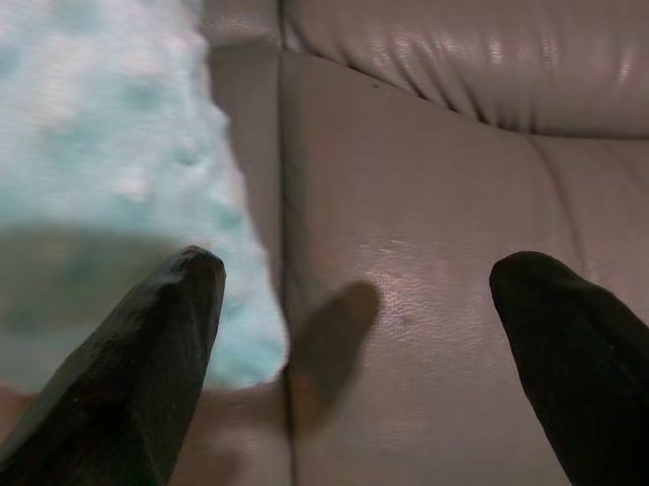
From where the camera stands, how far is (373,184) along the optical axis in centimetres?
20.3

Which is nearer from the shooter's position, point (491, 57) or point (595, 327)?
point (595, 327)

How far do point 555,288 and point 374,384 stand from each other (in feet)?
0.376

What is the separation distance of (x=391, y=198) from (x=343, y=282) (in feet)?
0.160

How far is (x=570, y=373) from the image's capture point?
73mm

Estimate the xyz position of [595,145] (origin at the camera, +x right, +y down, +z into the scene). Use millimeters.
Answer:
(174, -61, 262)

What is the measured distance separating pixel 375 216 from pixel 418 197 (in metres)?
0.025

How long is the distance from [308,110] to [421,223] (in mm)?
83

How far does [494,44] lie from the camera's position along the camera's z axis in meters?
0.251

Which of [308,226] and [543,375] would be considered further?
[308,226]

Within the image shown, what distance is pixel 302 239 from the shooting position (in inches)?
7.67

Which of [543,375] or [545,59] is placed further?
[545,59]

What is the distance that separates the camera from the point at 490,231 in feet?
0.675

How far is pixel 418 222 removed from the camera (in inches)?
7.86

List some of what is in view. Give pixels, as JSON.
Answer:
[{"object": "pillow", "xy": [102, 152]}]

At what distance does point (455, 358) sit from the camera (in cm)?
18.3

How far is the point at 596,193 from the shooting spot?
23.3cm

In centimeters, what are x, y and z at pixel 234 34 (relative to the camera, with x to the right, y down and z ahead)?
(-5.0, -11.5, 23.0)
